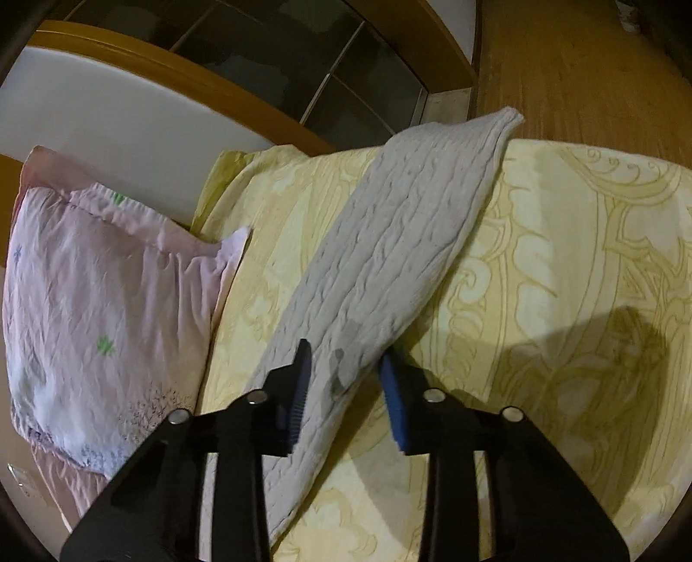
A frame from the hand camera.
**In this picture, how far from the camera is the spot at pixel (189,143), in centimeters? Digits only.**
32.7

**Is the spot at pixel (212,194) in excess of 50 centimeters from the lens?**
No.

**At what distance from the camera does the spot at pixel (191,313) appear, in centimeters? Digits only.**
23.2

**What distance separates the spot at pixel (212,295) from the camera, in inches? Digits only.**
9.3

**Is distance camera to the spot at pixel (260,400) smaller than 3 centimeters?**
No.

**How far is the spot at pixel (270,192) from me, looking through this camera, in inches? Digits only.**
8.7

